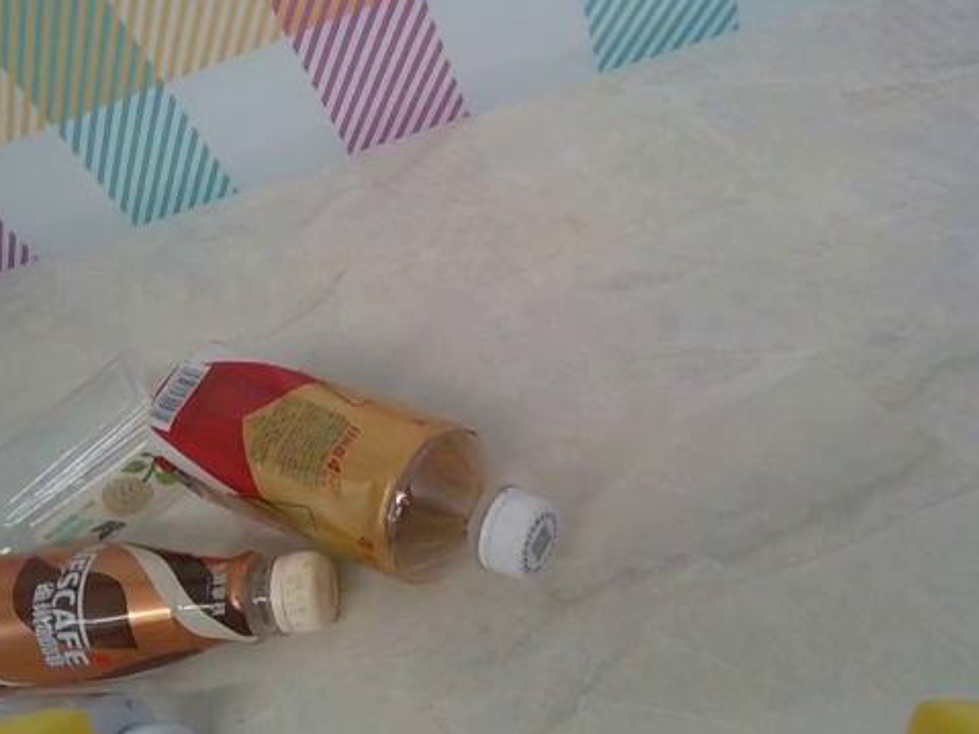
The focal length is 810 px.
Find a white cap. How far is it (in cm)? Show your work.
Position in the image: (520, 528)
Edges: (502, 574), (533, 496)
Span in the image = sqrt((533 - 502)^2 + (574 - 496)^2) = 84 px
Physical span ≈ 2.9 cm
Distance = focal length * physical span / span in the image = 810 * 2.9 / 84 = 28.0 cm
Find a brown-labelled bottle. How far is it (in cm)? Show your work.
Position in the image: (78, 614)
Edges: (119, 545), (134, 671)
Span in the image = sqrt((134 - 119)^2 + (671 - 545)^2) = 127 px
Physical span ≈ 5.1 cm
Distance = focal length * physical span / span in the image = 810 * 5.1 / 127 = 32.5 cm
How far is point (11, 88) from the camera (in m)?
0.505
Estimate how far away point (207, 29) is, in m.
0.480
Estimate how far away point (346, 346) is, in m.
0.428
